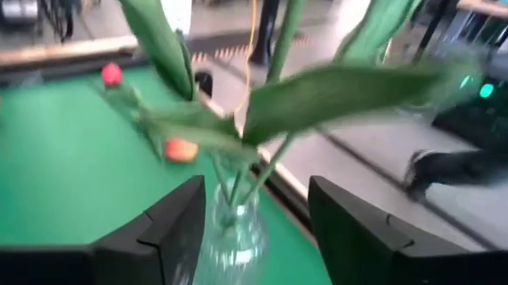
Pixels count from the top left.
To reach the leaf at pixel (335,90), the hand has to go right.
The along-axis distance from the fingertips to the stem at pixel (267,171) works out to 6.3 cm.
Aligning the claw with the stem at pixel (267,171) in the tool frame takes 1.2 cm to the right and 2.4 cm down.
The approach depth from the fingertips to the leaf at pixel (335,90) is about 1.4 cm.
